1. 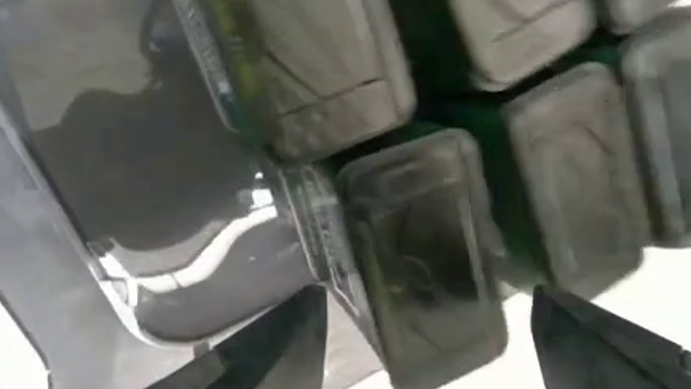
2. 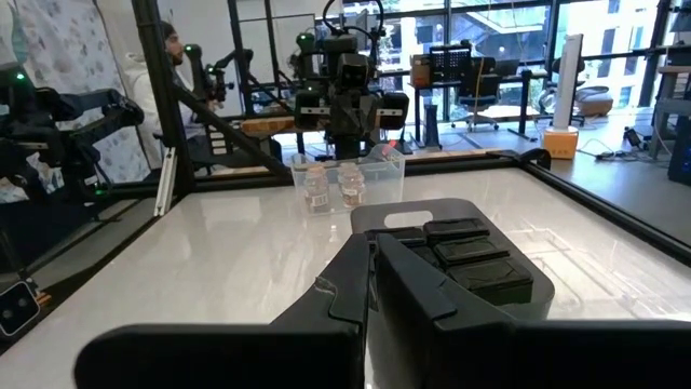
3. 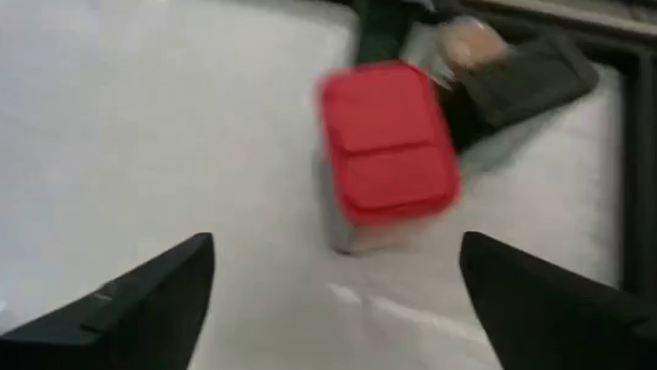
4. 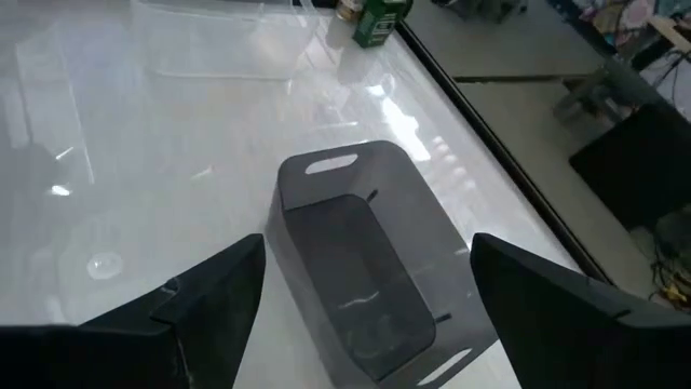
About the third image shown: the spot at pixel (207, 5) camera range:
27.2 centimeters
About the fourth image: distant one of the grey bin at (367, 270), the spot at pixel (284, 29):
the spot at pixel (284, 29)
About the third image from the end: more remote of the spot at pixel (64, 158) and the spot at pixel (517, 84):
the spot at pixel (517, 84)
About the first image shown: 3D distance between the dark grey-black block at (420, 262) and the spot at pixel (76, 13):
12.2 centimeters
